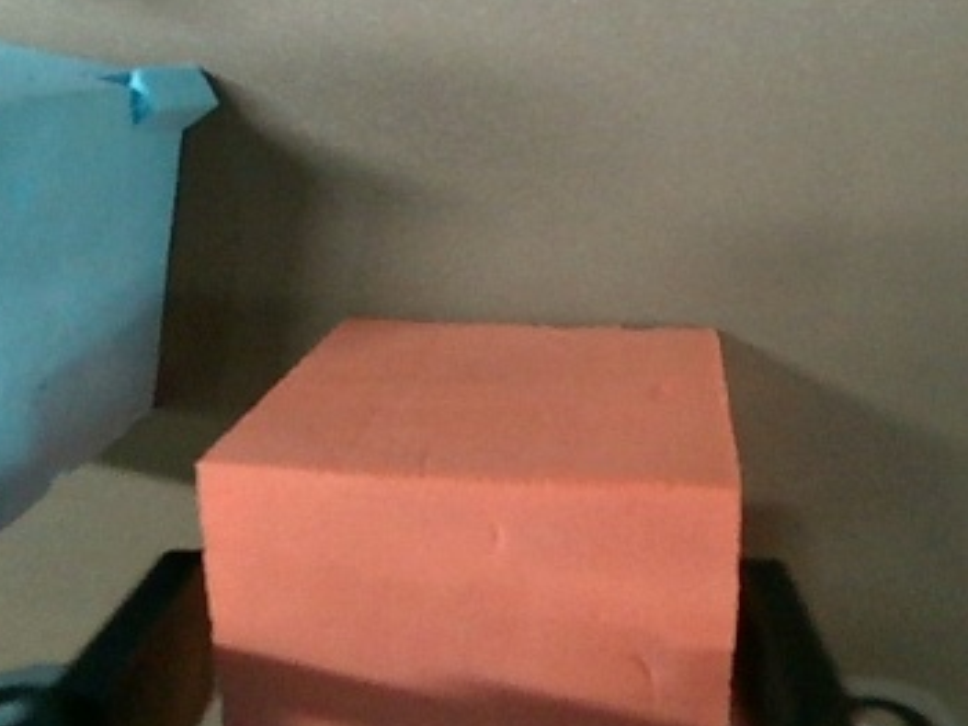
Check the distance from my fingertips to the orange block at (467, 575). The straight-line distance between the gripper tips and the orange block at (467, 575) is 5.3cm.
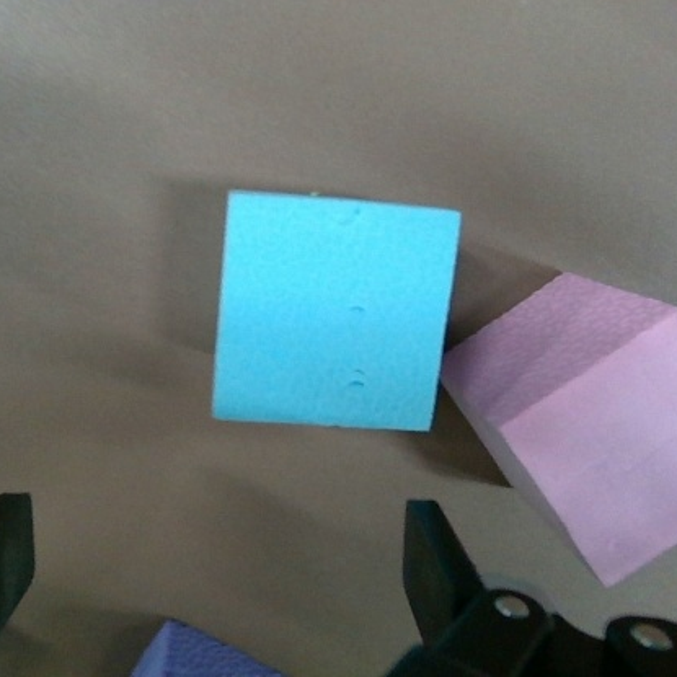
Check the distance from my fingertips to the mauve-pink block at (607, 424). The straight-line distance between the gripper tips and the mauve-pink block at (607, 424) is 11.1cm.
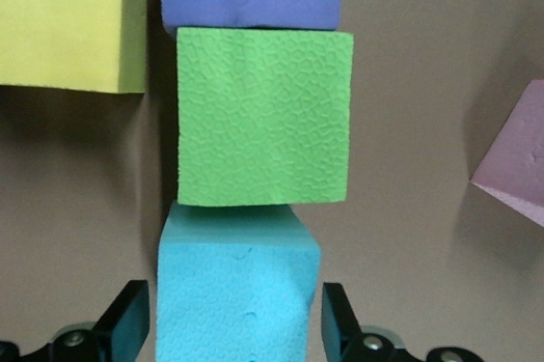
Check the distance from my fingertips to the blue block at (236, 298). The straight-line distance between the gripper tips and the blue block at (236, 298) is 3.4cm.
